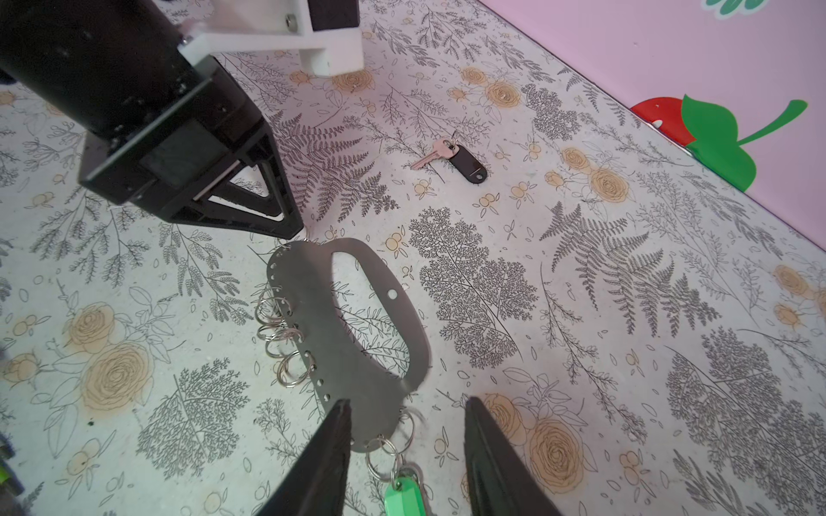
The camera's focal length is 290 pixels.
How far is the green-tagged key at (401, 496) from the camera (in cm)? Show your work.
Real span ≈ 2.2 cm
Opposite edges: (384, 496), (421, 496)
Span in the image = 421 − 384 = 37 px
Distance = focal length × real span ÷ span in the image = 290 × 2.2 ÷ 37 = 17.2 cm
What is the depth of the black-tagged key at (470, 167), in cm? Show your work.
Real span ≈ 3.8 cm
Opposite edges: (456, 153), (483, 181)
Span in the image = √((483 − 456)² + (181 − 153)²) = 39 px
Distance = focal length × real span ÷ span in the image = 290 × 3.8 ÷ 39 = 28.3 cm
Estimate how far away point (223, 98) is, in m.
0.11
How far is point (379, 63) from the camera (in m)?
0.34
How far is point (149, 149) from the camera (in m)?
0.11
